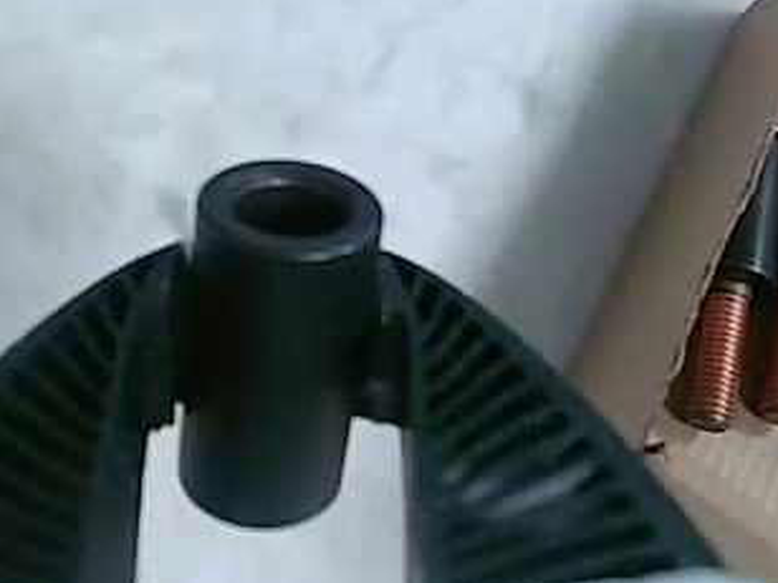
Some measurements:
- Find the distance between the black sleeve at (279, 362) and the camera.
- The camera sees the black sleeve at (279, 362) at a depth of 0.123 m.
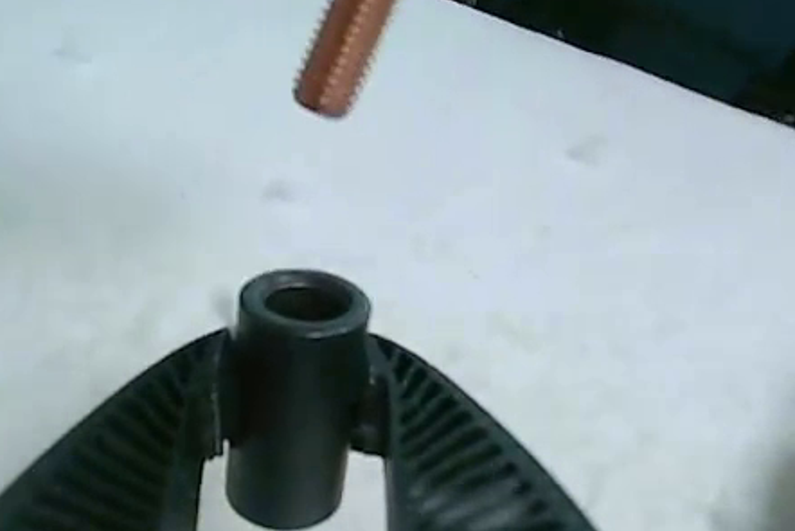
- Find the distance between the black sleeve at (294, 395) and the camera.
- The camera sees the black sleeve at (294, 395) at a depth of 0.119 m.
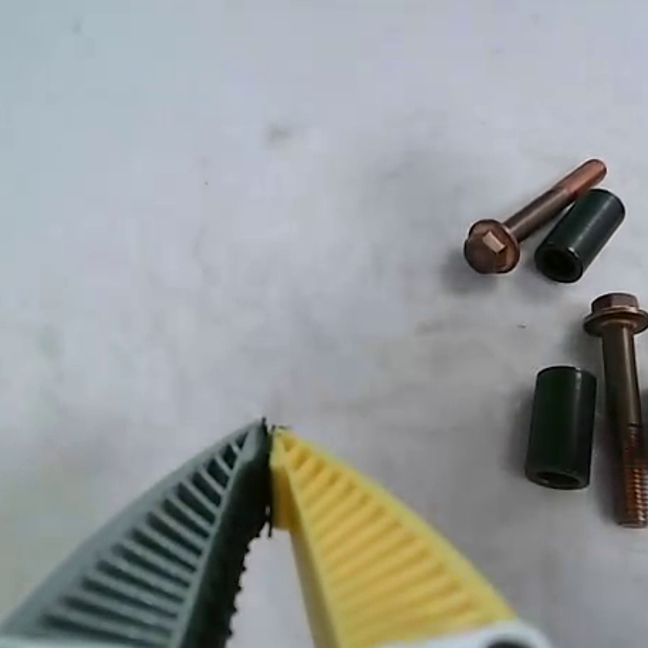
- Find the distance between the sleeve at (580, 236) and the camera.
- The camera sees the sleeve at (580, 236) at a depth of 0.223 m.
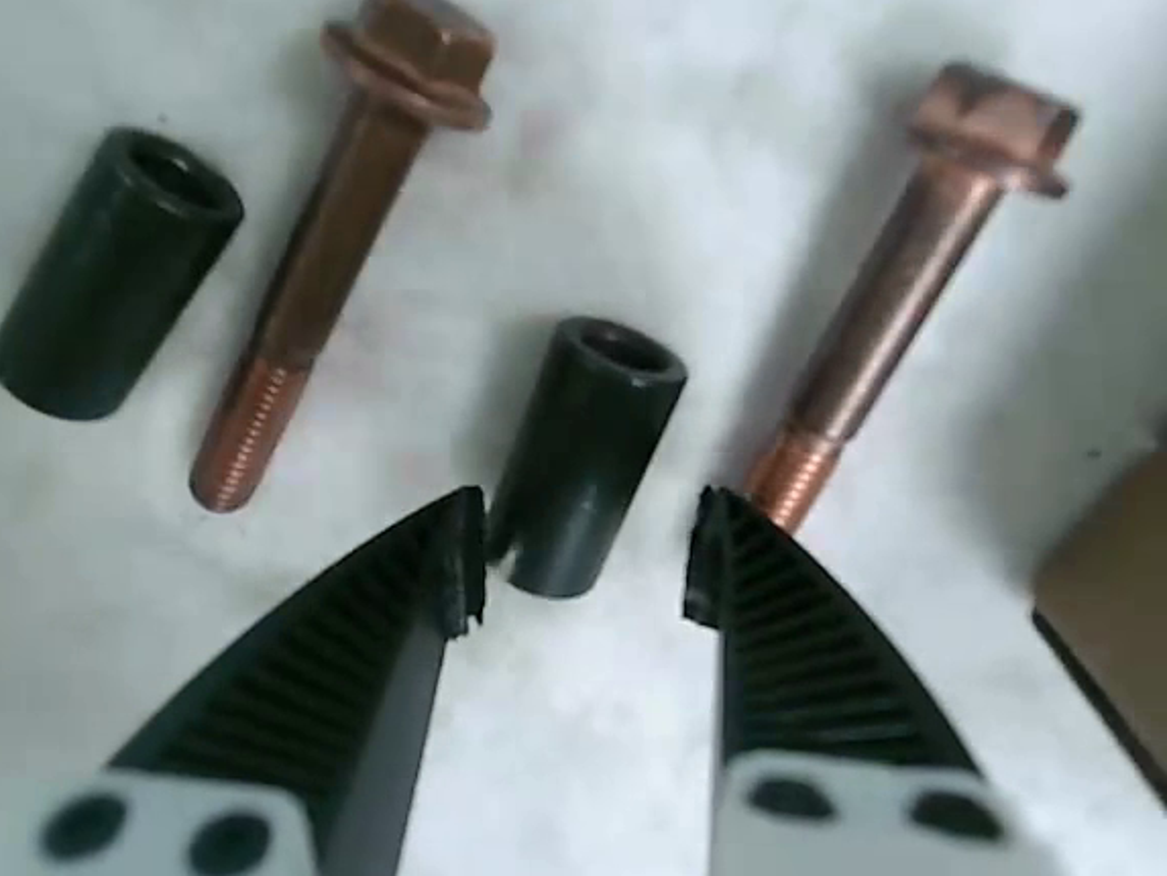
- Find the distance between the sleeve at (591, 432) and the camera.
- The camera sees the sleeve at (591, 432) at a depth of 0.117 m.
